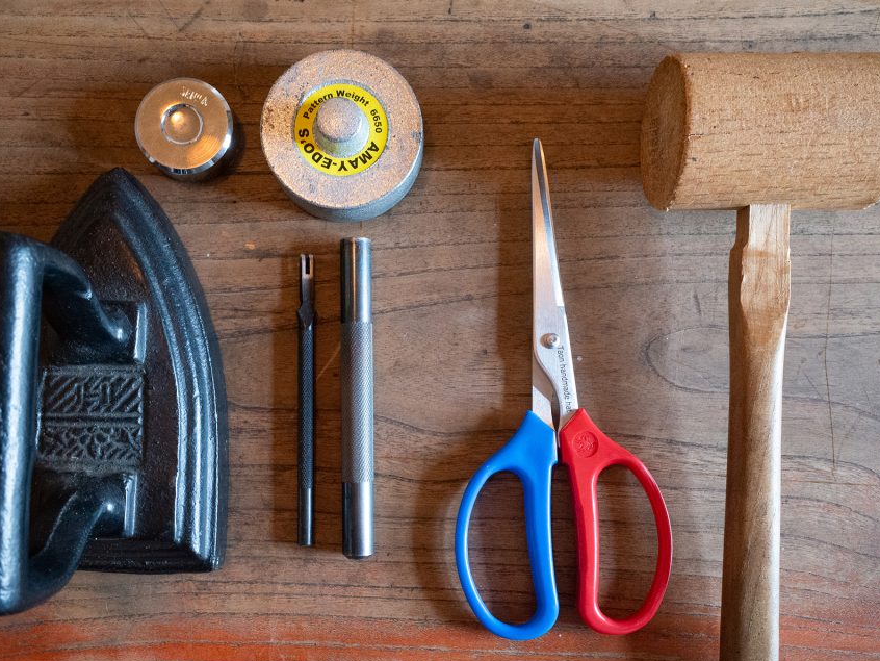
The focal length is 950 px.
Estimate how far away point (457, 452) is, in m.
0.363
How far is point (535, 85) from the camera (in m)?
0.372
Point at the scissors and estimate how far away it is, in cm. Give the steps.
Location: (548, 451)
Opposite edges: (536, 140), (557, 617)
Size in the image = √((557 - 536)² + (617 - 140)²) = 477 px
Actual size ≈ 17.5 cm
Depth = focal length · actual size / size in the image = 950 · 17.5 / 477 = 34.9 cm
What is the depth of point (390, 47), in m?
0.375
